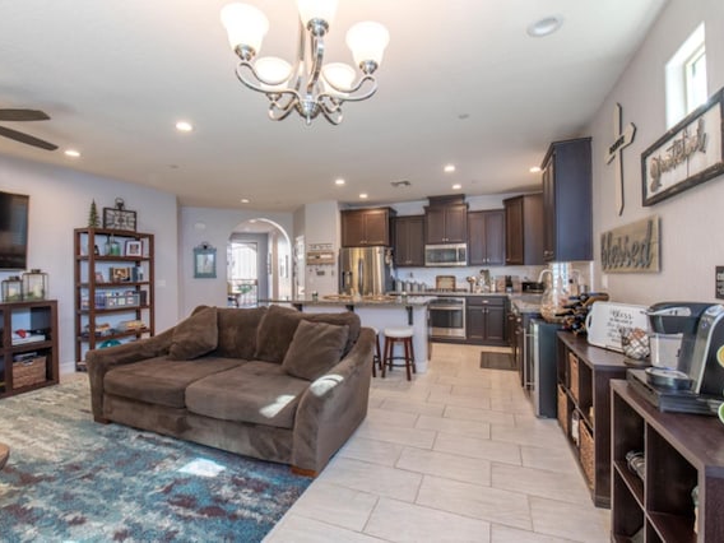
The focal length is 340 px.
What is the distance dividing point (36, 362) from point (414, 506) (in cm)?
455

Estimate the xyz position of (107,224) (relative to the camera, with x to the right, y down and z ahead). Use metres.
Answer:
(-3.68, -0.67, 4.95)

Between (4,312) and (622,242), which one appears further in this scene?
(4,312)

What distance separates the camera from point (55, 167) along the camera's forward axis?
4451 mm

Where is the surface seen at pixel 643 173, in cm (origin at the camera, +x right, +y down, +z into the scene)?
(175, -61, 215)

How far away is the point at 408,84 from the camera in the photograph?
8.36 feet

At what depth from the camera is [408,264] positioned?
21.9 feet

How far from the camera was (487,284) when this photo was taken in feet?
20.9

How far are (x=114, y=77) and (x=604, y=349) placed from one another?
3.70 m

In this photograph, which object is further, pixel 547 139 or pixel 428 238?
pixel 428 238

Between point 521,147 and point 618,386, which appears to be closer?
point 618,386

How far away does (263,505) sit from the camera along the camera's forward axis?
1913 millimetres

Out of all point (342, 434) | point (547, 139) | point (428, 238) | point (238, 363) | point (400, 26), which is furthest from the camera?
point (428, 238)

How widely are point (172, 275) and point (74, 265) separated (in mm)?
1478

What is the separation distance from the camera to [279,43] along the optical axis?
2.14m

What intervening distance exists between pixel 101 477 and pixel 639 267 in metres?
3.70

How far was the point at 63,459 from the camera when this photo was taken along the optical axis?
2375 mm

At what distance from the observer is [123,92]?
8.47ft

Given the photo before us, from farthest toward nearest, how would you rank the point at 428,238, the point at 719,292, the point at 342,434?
1. the point at 428,238
2. the point at 342,434
3. the point at 719,292

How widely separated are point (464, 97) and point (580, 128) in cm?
145

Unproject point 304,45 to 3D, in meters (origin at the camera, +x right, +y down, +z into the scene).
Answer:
(-0.30, -1.15, 1.74)

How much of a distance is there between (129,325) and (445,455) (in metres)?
4.76

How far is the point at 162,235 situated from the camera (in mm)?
5780
